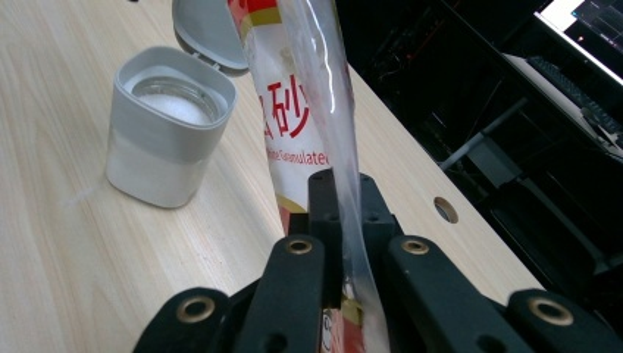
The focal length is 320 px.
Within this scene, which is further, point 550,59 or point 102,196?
point 550,59

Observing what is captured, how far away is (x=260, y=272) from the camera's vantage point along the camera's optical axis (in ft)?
0.92

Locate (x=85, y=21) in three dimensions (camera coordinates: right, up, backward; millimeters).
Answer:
(-256, 176, -360)

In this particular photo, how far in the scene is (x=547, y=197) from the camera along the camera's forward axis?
1262mm

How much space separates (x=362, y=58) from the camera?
5.689 ft

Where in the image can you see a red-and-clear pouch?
(294, 111)

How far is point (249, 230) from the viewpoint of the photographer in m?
0.30

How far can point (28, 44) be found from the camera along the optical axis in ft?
1.00

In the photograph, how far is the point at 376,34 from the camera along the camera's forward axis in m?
1.63

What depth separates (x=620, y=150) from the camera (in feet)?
3.42

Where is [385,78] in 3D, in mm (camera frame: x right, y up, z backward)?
(478, 623, -2040)

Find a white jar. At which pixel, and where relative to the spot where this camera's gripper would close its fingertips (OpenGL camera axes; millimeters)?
(165, 138), offset (-103, 31, -95)

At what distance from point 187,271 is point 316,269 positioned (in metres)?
0.22

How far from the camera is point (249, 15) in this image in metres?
0.12

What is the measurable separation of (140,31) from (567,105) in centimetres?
130.7

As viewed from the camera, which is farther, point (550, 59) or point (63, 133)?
point (550, 59)

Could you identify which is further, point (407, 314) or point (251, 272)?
point (251, 272)

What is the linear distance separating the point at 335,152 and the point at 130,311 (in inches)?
8.18

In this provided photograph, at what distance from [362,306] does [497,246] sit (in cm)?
52.3
